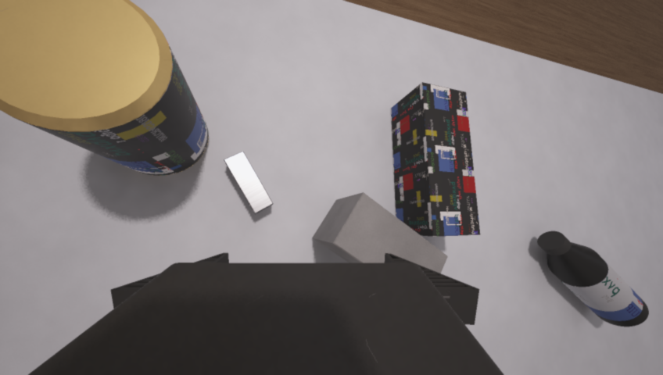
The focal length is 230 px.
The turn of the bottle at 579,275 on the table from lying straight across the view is 37 deg.
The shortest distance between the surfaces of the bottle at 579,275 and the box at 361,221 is 20 cm.
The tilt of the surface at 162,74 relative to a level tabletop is 45 deg.
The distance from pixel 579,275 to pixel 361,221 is 33 cm.
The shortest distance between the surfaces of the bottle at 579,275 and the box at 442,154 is 15 cm.
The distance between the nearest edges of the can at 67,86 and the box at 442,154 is 20 cm.
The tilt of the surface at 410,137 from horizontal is 90 deg.
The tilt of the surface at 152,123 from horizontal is 90 deg.
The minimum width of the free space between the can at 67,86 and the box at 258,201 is 2 cm.
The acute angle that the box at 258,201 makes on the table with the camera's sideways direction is 59 deg.
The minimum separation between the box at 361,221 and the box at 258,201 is 5 cm.
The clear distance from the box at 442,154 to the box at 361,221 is 1 cm.
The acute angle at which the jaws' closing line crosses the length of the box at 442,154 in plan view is 89 deg.
